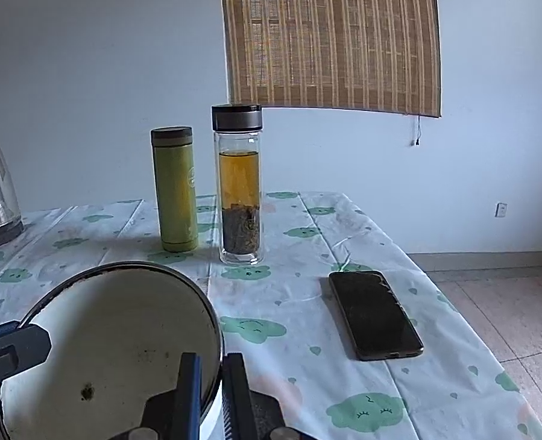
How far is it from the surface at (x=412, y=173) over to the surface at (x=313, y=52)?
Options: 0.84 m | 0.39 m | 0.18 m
0.84 m
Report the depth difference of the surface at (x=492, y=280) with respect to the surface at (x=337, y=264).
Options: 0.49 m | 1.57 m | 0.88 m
1.57 m
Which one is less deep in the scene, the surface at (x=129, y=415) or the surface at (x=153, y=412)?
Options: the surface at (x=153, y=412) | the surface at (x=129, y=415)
the surface at (x=153, y=412)
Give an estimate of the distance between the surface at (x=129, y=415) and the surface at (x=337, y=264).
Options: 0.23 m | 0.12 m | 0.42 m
0.42 m
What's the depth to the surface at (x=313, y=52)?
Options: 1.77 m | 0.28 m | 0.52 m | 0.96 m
1.77 m
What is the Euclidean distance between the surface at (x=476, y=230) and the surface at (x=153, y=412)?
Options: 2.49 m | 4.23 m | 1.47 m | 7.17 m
2.49 m
